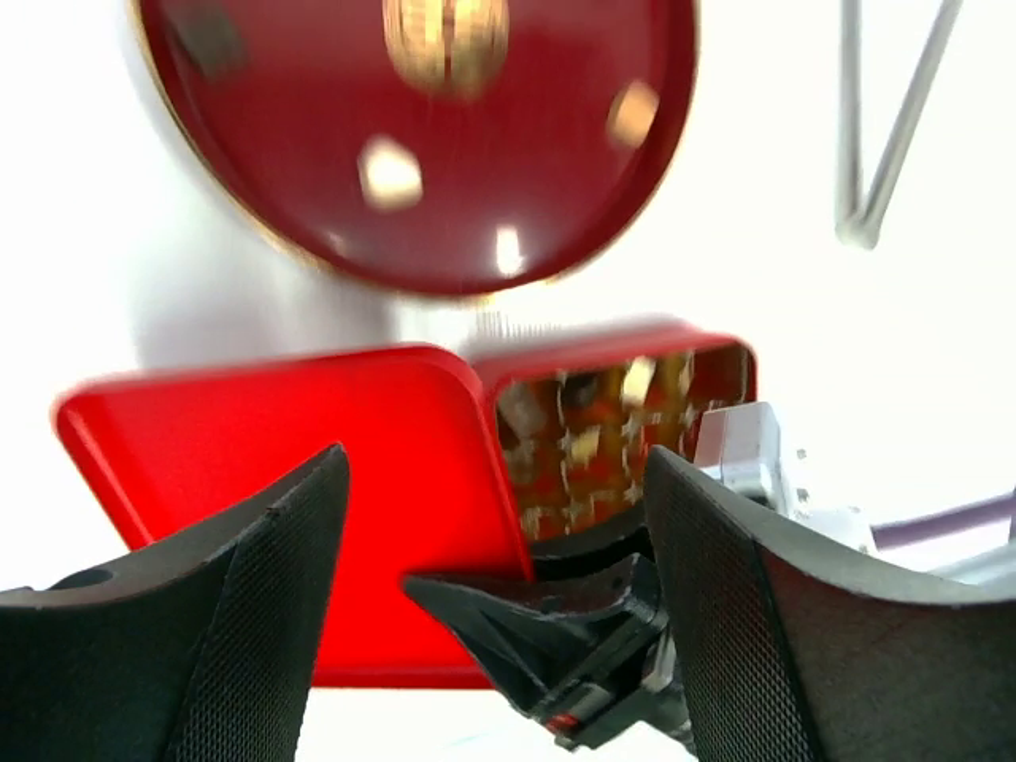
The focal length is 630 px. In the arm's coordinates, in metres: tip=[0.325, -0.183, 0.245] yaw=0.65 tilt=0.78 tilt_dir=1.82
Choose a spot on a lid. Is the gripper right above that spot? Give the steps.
Lid: at (438, 146)
Spot straight below the gripper: (416, 399)
Error right in the picture ≈ 0.048 m
Error up in the picture ≈ 0.116 m
Picture right, in the arm's axes = (cos(yaw), sin(yaw)) = (cos(0.65), sin(0.65)) = (0.796, 0.605)
Picture up, in the arm's axes = (-sin(yaw), cos(yaw)) = (-0.605, 0.796)
Move = error right × picture right + error up × picture up = 0.048 × (0.796, 0.605) + 0.116 × (-0.605, 0.796) = (-0.032, 0.121) m
New position = tip + move = (0.325, -0.183) + (-0.032, 0.121) = (0.293, -0.062) m
Distance to move = √((-0.032)² + 0.121²) = 0.125 m
Lined up (within 0.02 m)? 0.125 ≥ 0.02, so no
